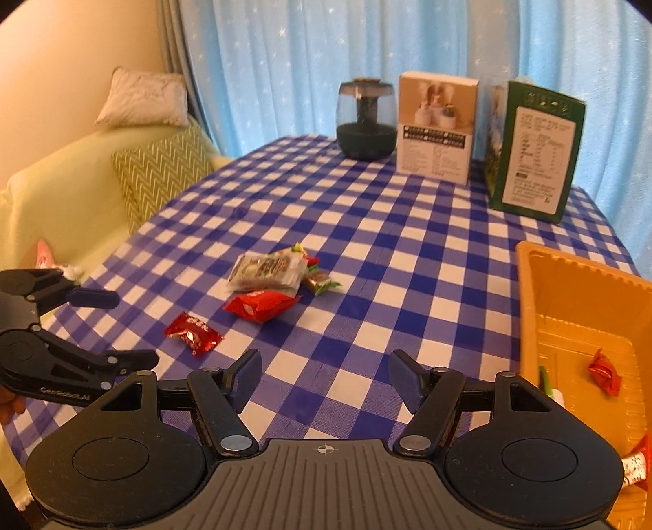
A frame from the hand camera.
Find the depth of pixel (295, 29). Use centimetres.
75.1 cm

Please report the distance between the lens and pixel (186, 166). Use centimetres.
112.0 cm

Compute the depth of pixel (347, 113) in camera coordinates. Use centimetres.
56.1 cm

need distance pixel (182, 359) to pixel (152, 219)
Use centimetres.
31.4 cm

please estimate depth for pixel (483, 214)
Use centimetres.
40.2 cm

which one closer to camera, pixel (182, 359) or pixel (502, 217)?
pixel (182, 359)

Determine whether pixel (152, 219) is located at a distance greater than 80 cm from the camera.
no

